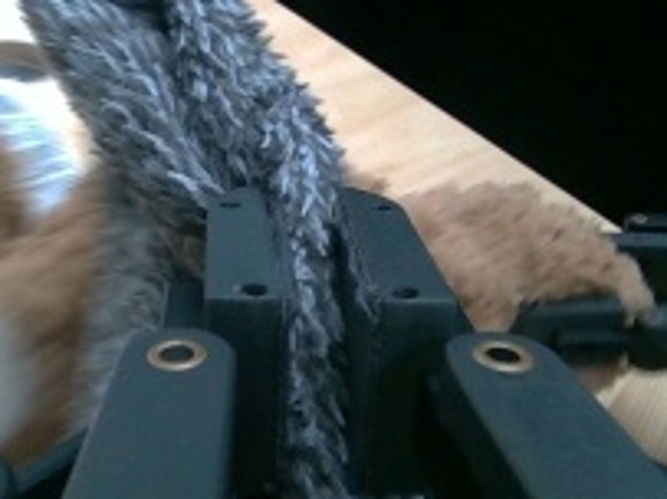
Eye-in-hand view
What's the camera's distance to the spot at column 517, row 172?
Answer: Roughly 50.0 centimetres.
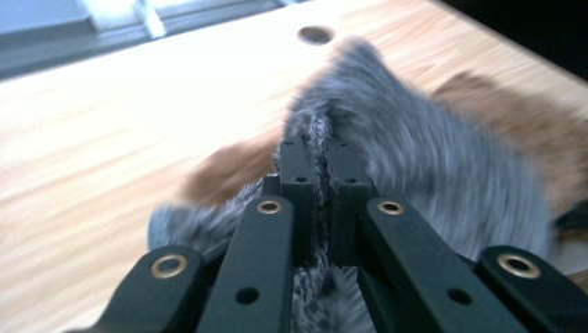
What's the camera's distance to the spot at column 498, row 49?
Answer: Roughly 43.0 centimetres.
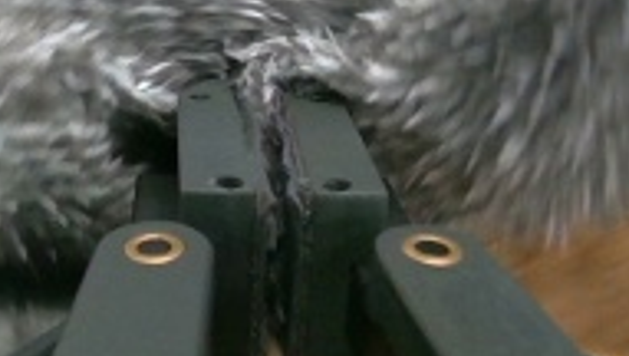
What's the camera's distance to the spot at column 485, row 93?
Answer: Roughly 12.5 centimetres.
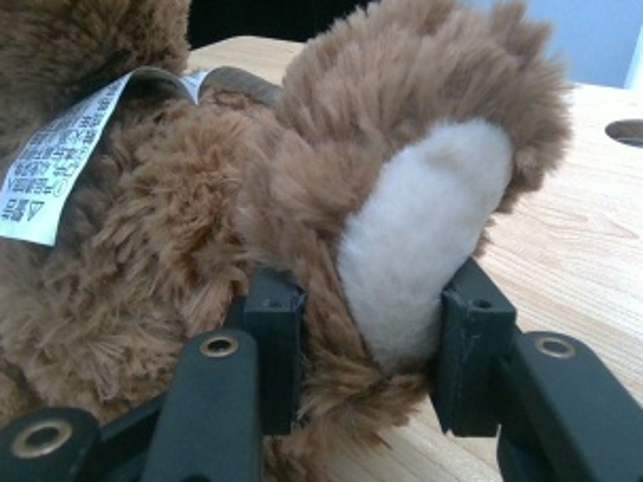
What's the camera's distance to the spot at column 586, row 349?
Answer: Roughly 7.1 centimetres.
